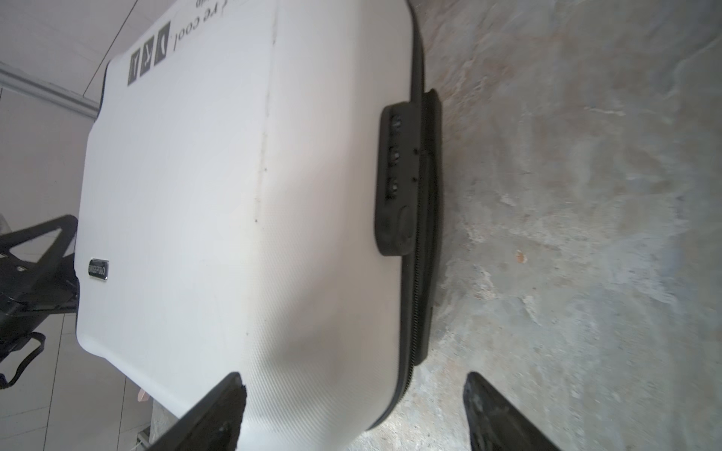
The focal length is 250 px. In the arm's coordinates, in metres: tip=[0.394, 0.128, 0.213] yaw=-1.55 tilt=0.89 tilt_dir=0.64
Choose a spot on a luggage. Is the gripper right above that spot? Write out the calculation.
Luggage: at (234, 195)
Spot straight below the gripper: (460, 332)
Offset right in the picture ≈ -0.056 m
Offset up in the picture ≈ 0.078 m
Picture right, in the arm's axes = (cos(yaw), sin(yaw)) = (cos(-1.55), sin(-1.55)) = (0.021, -1.000)
Picture up, in the arm's axes = (-sin(yaw), cos(yaw)) = (1.000, 0.021)
Move = offset right × picture right + offset up × picture up = -0.056 × (0.021, -1.000) + 0.078 × (1.000, 0.021) = (0.077, 0.058) m
Goal = tip + move = (0.394, 0.128) + (0.077, 0.058) = (0.471, 0.186) m
Distance to move = √(0.077² + 0.058²) = 0.096 m
Lined up (within 0.02 m)? 0.096 ≥ 0.02, so no
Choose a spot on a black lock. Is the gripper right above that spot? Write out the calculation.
Black lock: at (399, 176)
Spot straight below the gripper: (460, 332)
Offset right in the picture ≈ 0.012 m (measured parallel to the ground, though from here the point appears left of the landing spot)
Offset up in the picture ≈ 0.089 m
Picture right, in the arm's axes = (cos(yaw), sin(yaw)) = (cos(-1.55), sin(-1.55)) = (0.021, -1.000)
Picture up, in the arm's axes = (-sin(yaw), cos(yaw)) = (1.000, 0.021)
Move = offset right × picture right + offset up × picture up = 0.012 × (0.021, -1.000) + 0.089 × (1.000, 0.021) = (0.089, -0.010) m
Goal = tip + move = (0.394, 0.128) + (0.089, -0.010) = (0.483, 0.118) m
Distance to move = √(0.089² + (-0.010)²) = 0.090 m
Lined up (within 0.02 m)? 0.090 ≥ 0.02, so no
